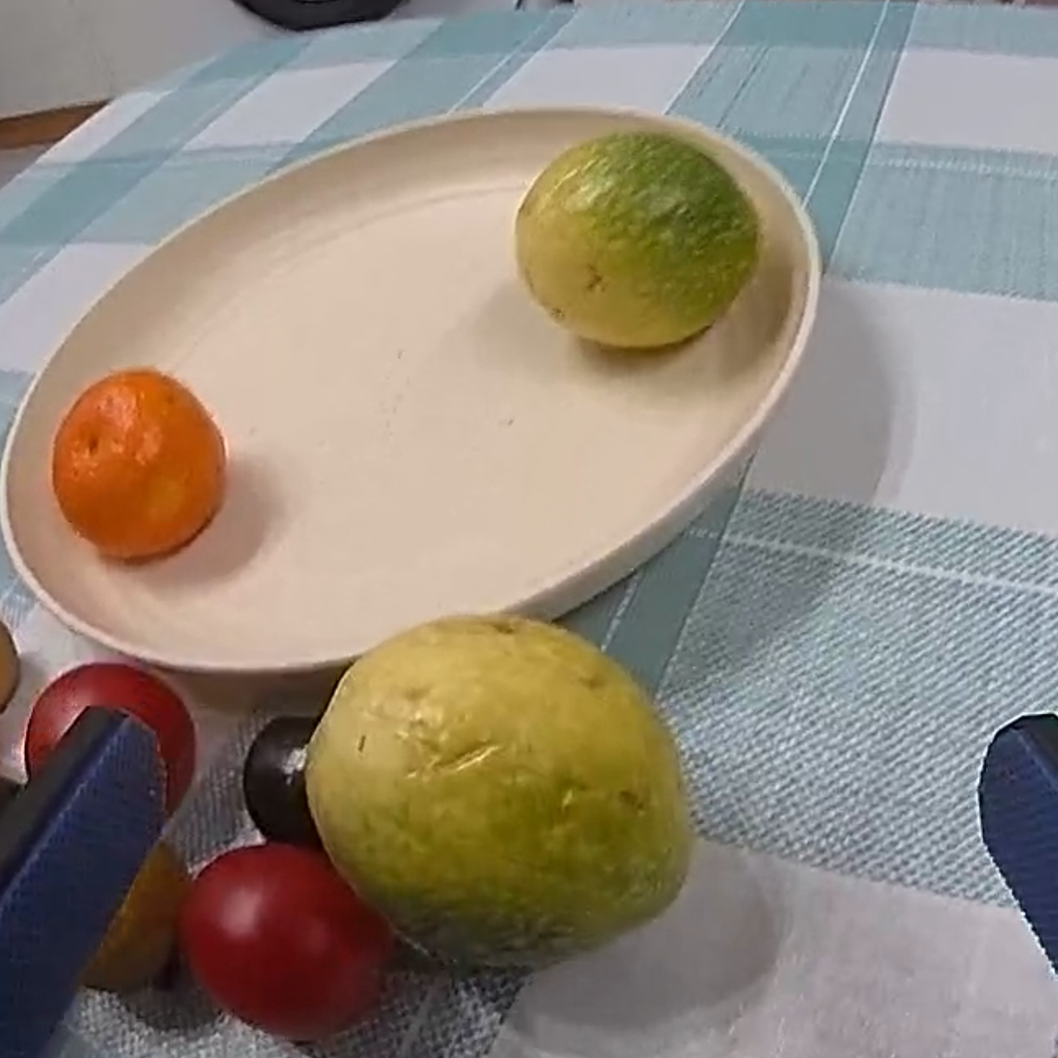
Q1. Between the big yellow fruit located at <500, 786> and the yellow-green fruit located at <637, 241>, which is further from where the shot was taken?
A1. the yellow-green fruit

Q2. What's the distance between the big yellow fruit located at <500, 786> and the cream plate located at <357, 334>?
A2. 17.1 centimeters

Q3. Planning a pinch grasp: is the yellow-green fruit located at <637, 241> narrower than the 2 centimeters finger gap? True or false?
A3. false

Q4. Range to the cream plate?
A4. 25.8 centimeters

